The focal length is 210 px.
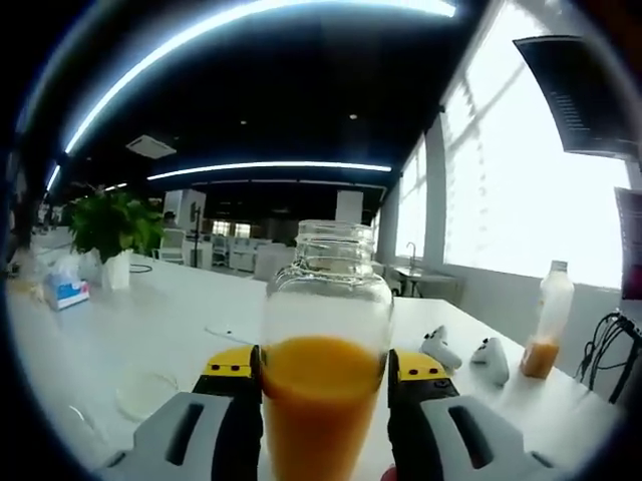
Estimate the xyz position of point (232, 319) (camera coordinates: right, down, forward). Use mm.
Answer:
(-236, 173, 453)

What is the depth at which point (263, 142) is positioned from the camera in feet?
11.21

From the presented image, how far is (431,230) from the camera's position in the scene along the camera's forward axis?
7.433ft

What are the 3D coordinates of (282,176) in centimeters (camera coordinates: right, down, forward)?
(-108.7, -160.7, 458.2)

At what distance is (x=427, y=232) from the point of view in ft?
7.88

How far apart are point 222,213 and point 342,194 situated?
114.91 inches

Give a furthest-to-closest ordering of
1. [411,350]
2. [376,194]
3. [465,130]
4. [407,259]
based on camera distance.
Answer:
[376,194]
[407,259]
[465,130]
[411,350]

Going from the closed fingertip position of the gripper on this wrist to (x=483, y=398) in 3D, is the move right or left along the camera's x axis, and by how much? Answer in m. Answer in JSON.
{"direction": "right", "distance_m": 0.215}

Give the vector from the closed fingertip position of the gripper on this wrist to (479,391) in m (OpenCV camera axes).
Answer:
(0.221, 0.168, 0.082)

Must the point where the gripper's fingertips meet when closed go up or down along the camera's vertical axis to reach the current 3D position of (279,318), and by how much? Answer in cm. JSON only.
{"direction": "up", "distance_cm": 2.6}

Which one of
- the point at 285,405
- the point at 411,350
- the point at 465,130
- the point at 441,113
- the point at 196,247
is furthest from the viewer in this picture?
the point at 196,247

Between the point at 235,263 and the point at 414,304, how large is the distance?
13.728 feet

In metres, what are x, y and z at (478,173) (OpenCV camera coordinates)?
(1.145, -0.566, 1.274)

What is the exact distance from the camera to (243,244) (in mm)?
4315

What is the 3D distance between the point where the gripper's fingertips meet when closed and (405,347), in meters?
0.35

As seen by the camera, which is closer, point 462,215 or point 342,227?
point 342,227

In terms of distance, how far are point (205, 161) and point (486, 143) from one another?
15.935 ft

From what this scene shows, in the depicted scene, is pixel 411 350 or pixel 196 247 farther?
pixel 196 247

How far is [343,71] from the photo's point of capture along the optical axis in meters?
1.90

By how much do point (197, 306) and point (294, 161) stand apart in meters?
3.88

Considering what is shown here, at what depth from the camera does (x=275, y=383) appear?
0.08 metres

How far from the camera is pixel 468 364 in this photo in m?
0.30

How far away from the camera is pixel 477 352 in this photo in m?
0.30

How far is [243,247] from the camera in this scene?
14.120 feet

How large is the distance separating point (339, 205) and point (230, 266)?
2.81 meters

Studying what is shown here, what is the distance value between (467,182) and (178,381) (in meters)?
2.00

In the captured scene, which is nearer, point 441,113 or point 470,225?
point 470,225
